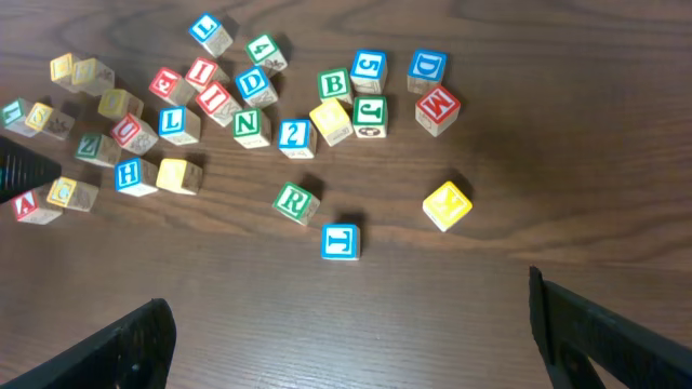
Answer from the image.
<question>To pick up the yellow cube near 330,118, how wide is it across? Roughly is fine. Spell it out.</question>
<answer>three centimetres</answer>
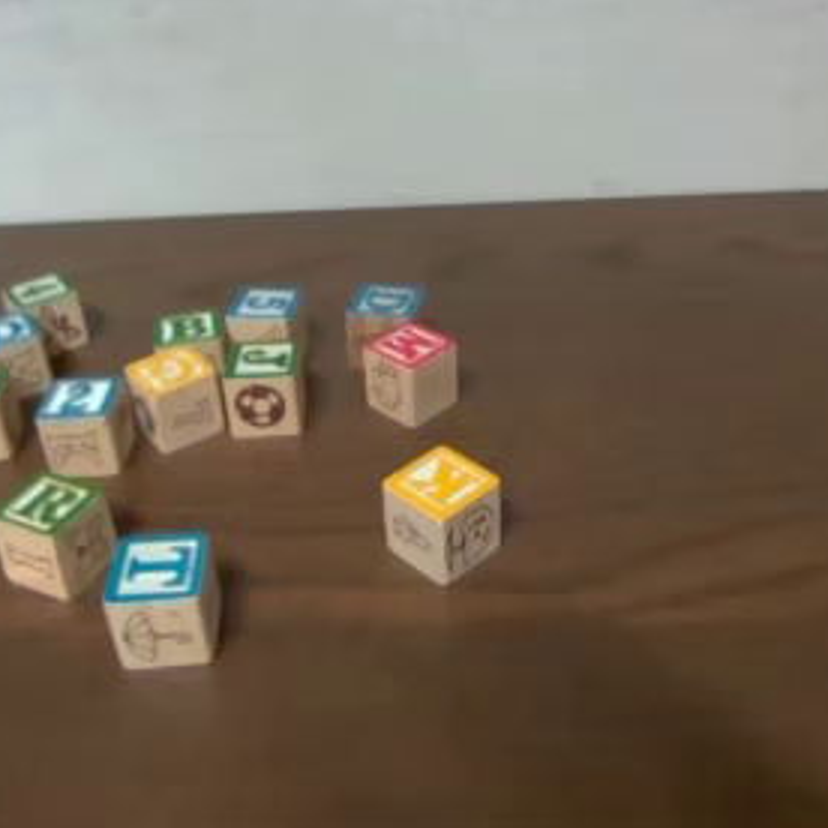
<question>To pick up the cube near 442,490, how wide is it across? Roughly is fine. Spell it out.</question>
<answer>four centimetres</answer>
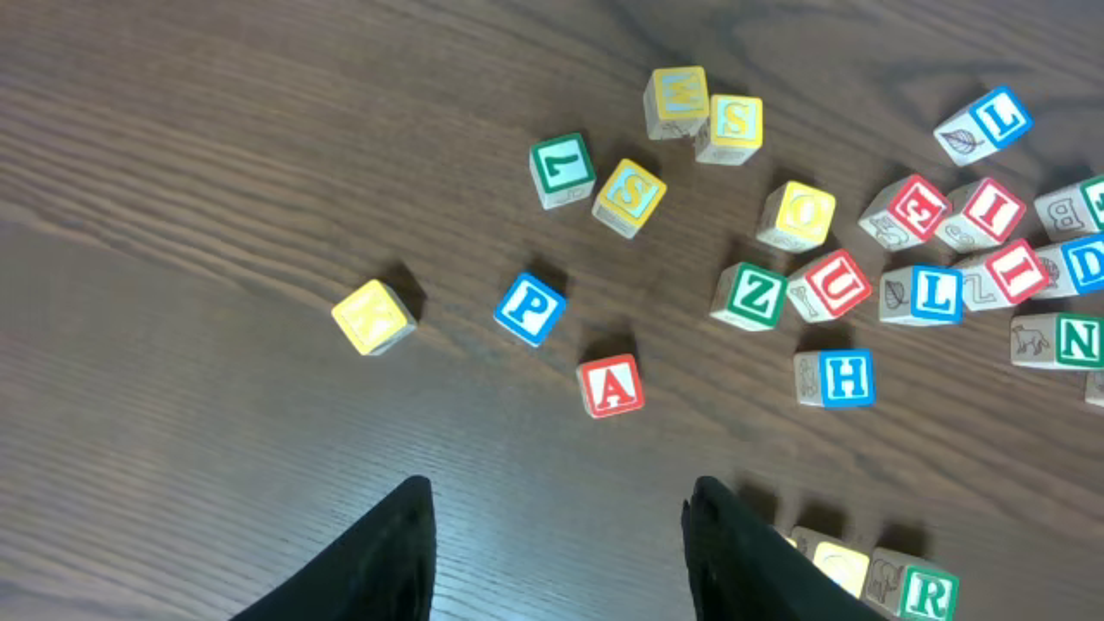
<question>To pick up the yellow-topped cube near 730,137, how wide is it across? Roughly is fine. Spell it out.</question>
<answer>three centimetres</answer>
